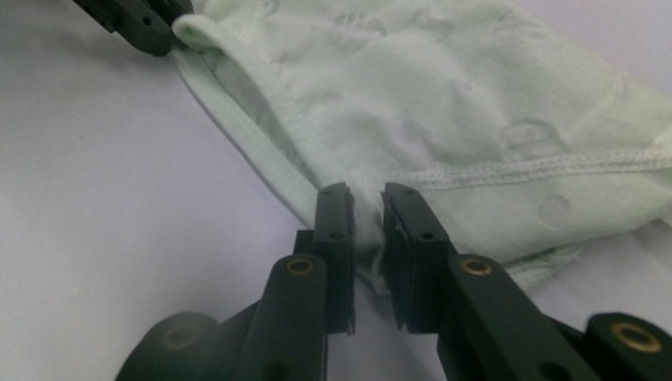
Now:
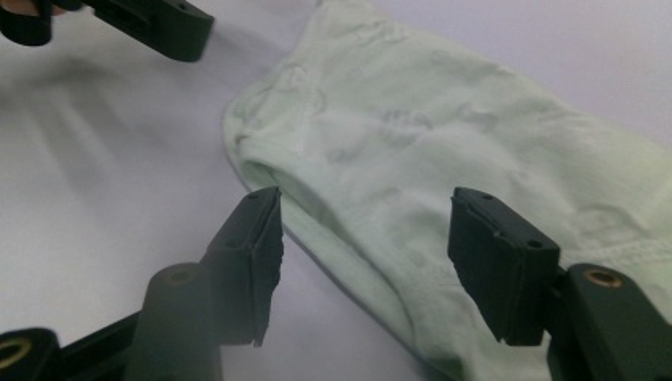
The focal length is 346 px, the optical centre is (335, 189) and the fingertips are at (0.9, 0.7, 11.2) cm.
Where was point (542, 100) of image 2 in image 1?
[502, 8]
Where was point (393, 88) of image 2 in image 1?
out of view
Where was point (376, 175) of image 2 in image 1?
[319, 78]
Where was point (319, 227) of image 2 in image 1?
[255, 127]
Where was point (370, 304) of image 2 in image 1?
[294, 204]
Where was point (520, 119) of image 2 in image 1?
[476, 28]
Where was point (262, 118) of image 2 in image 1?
[211, 13]
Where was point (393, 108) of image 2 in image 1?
[348, 11]
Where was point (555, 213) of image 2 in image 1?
[488, 125]
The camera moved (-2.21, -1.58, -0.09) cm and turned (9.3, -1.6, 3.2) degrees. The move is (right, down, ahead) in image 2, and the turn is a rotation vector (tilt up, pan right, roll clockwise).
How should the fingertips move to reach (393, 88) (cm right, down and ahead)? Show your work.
Same point in image 1: out of view, so can't triangulate
Depth by eye ≈ 16.8 cm
Right of the camera = (x - centre x) × depth / focal length = (393 - 335) × 16.8 / 346 = 2.8 cm
Down from the camera = (y - centre y) × depth / focal length = (88 - 189) × 16.8 / 346 = -4.9 cm
From the fingertips = (right, down, depth) - fingertips = (2.8, -4.9, 16.8) - (0.9, 0.7, 11.2) = (1.9, -5.6, 5.6) cm
Would the fingertips close on that exact spot? no
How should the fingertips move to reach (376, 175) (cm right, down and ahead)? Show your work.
Same point in image 1: (319, 78)
Lens distortion: small
Without the rotation = (319, 78) rotated by (-9.3, 1.6, -3.2) degrees = (325, 138)
Parallax in x = 325 - 376 = -51 px
Pixels from centre = 325 - 335 = -10 px
Depth = (focal length × move right - pixels from centre × move ahead) / parallax = (346 × (-2.21) - (-10) × (-0.09)) / (-51) = (-764.66 - 0.9) / (-51) = -765.56 / (-51) = 15.0 cm
Right of the camera = (x - centre x) × depth / focal length = (376 - 335) × 15.0 / 346 = 1.8 cm
Down from the camera = (y - centre y) × depth / focal length = (175 - 189) × 15.0 / 346 = -0.6 cm
From the fingertips = (right, down, depth) - fingertips = (1.8, -0.6, 15.0) - (0.9, 0.7, 11.2) = (0.9, -1.3, 3.8) cm
Would the fingertips close on that exact spot? no
